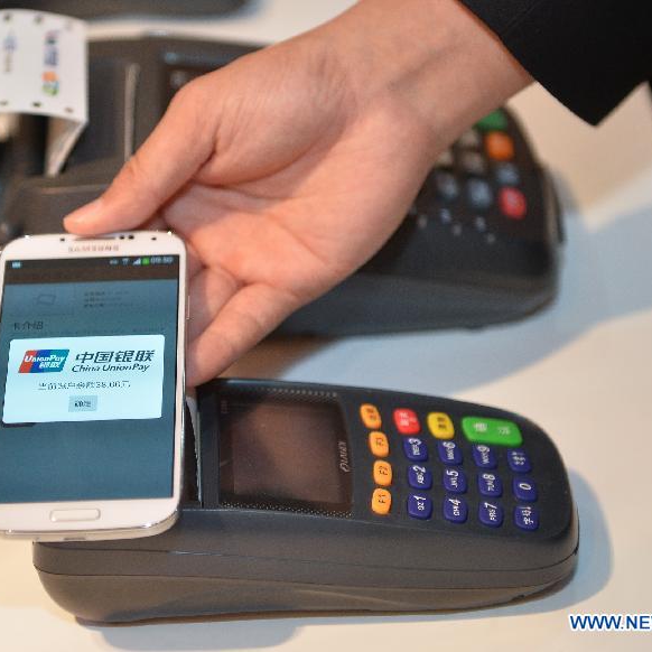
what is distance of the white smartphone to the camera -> About 50.3 cm.
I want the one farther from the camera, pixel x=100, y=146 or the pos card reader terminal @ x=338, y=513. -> Farther: pixel x=100, y=146
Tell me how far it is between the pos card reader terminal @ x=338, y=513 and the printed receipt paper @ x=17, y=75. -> It's about 21.8 cm.
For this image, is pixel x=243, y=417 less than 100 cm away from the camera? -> Yes
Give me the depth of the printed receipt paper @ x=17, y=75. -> I'd say 56.6 cm.
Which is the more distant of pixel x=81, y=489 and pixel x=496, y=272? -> Probably pixel x=496, y=272.
